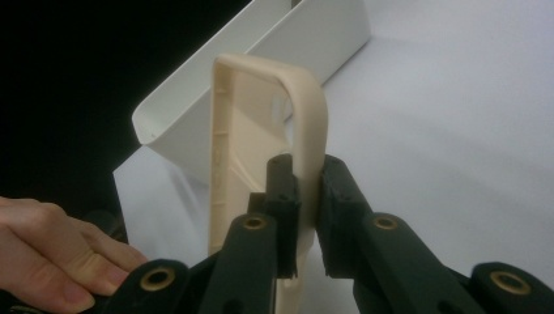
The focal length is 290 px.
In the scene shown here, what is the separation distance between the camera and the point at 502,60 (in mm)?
233

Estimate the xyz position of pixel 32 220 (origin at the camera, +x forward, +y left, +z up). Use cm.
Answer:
(11.8, 10.2, -2.6)

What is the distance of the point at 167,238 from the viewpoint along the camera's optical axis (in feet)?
1.01

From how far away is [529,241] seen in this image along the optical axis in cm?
16.0

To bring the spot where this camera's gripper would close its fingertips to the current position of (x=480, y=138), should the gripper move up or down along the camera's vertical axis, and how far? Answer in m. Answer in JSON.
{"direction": "up", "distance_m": 0.020}

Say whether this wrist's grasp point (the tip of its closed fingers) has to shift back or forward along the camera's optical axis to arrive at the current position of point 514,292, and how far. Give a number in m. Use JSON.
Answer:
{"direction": "back", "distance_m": 0.062}

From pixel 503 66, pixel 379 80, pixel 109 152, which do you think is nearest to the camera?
pixel 503 66

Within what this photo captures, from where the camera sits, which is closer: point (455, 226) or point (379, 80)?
point (455, 226)

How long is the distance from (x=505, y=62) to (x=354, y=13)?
0.14 meters

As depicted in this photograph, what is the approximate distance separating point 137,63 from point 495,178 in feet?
2.26

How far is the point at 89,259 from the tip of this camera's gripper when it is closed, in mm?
103

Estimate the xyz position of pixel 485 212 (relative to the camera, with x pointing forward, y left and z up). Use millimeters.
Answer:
(178, -132, -35)

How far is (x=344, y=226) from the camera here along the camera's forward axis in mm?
73

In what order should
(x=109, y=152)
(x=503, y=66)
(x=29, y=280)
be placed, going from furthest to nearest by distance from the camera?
(x=109, y=152)
(x=503, y=66)
(x=29, y=280)

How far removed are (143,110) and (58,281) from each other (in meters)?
0.23

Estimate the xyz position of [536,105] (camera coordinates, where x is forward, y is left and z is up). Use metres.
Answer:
(0.200, -0.184, 0.037)

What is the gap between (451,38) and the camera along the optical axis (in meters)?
0.27

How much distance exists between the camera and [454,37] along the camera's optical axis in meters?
0.27

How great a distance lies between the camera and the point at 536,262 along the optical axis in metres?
0.15

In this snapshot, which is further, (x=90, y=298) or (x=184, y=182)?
(x=184, y=182)

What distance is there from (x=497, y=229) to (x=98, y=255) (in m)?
0.22

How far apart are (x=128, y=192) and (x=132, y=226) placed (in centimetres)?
7.0

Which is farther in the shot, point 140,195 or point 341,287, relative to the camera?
point 140,195

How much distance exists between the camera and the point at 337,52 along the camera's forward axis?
0.31 metres

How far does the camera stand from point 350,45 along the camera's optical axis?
31.5cm

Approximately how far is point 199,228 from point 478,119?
0.877ft

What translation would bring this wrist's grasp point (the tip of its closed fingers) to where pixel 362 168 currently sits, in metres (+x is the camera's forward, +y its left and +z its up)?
(0.128, -0.064, -0.003)
